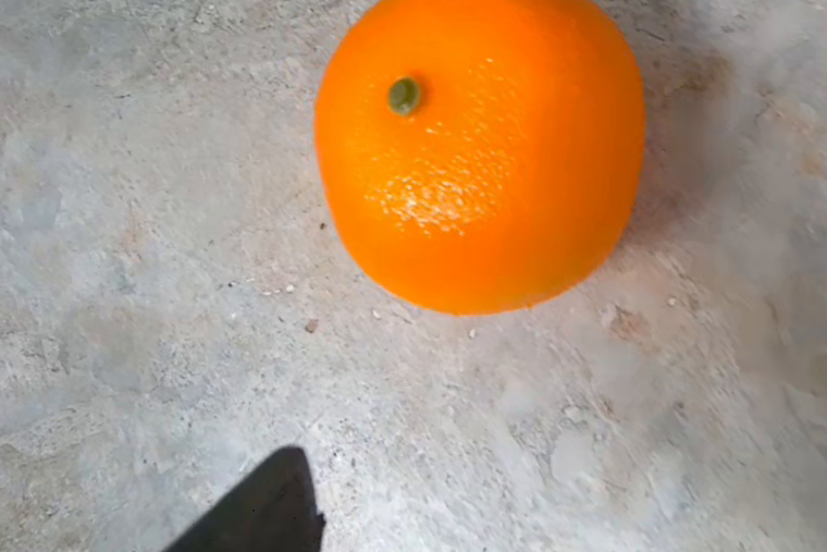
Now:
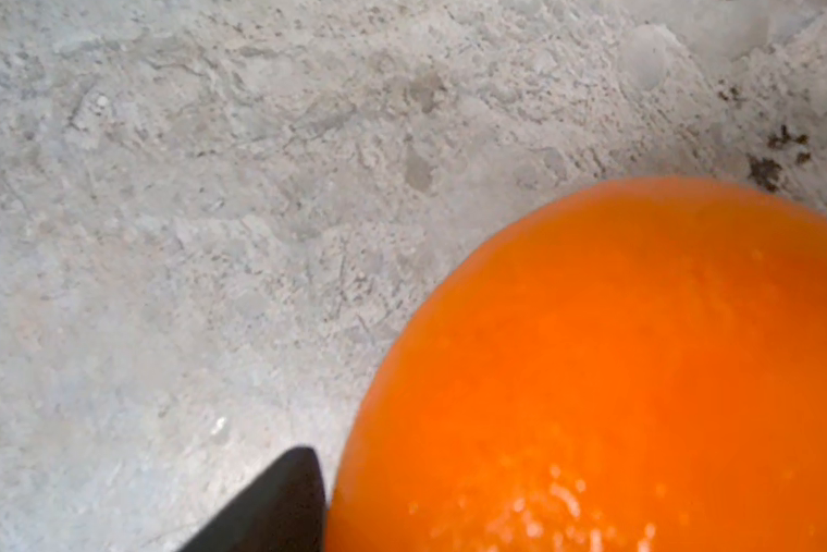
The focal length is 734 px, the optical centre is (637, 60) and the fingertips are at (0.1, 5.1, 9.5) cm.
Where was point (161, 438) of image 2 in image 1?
[241, 178]
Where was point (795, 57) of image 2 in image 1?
out of view
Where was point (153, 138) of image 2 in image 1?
[238, 23]
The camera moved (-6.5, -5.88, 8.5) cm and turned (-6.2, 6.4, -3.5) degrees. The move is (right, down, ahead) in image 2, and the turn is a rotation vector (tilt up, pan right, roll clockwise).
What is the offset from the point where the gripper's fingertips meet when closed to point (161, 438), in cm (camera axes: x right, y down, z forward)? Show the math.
Same point in image 1: (241, 178)
Lens distortion: small
Corrected for the turn = (241, 178) rotated by (6.2, -6.4, 3.5) degrees = (128, 75)
Parallax in y = 75 - 438 = -363 px
Pixels from centre = 75 - 60 = 15 px
Depth = (focal length * move down - pixels from centre * move ahead) / parallax = (734 * (-5.88) - 15 * 8.5) / (-363) = (-4315.92 - 127.5) / (-363) = -4443.42 / (-363) = 12.2 cm
Right of the camera: about -7.9 cm
Down from the camera: about 5.9 cm
Offset = (right, down, depth) - fingertips = (-7.9, 5.9, 12.2) - (0.1, 5.1, 9.5) = (-8.0, 0.8, 2.7) cm
Between the fingers? no
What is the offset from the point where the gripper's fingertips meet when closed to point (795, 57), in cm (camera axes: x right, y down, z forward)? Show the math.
Same point in image 1: out of view, so can't triangulate
Depth by eye: about 12.9 cm
Right of the camera = (x - centre x) * depth / focal length = (795 - 637) * 12.9 / 734 = 2.8 cm
Down from the camera = (y - centre y) * depth / focal length = (57 - 60) * 12.9 / 734 = -0.1 cm
Offset = (right, down, depth) - fingertips = (2.8, -0.1, 12.9) - (0.1, 5.1, 9.5) = (2.7, -5.2, 3.4) cm
Between the fingers? no
